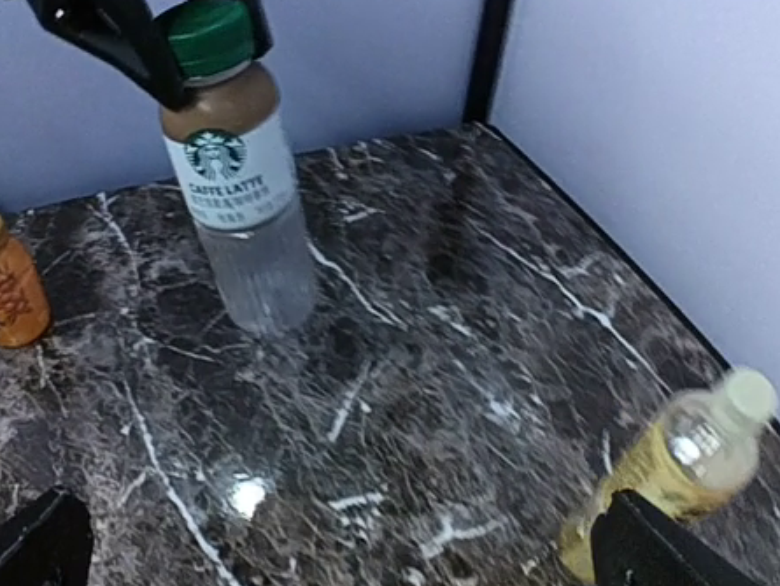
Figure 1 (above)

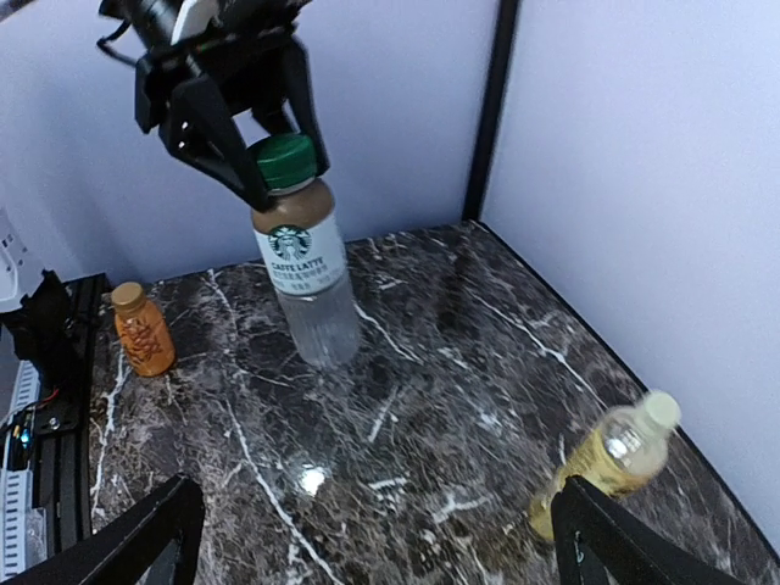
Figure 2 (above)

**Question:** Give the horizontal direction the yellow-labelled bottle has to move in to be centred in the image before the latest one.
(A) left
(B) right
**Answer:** A

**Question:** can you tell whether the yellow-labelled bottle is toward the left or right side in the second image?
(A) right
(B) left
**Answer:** A

